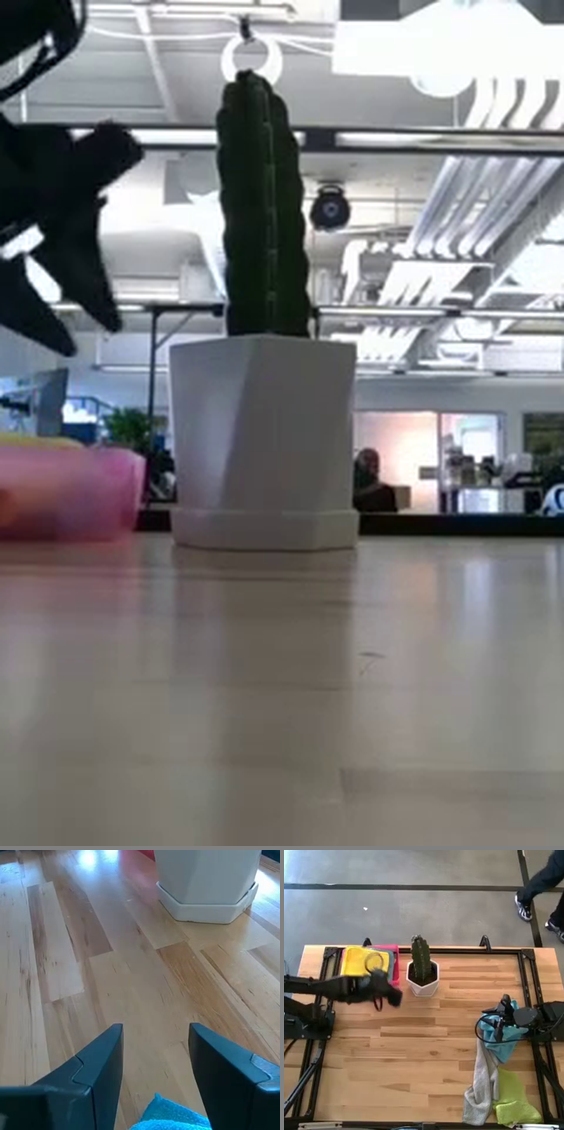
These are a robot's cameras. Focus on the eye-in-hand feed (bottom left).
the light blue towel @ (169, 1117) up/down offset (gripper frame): down: 2.7 inches
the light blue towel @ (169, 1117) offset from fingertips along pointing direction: 0.8 inches
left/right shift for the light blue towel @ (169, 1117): right: 0.4 inches
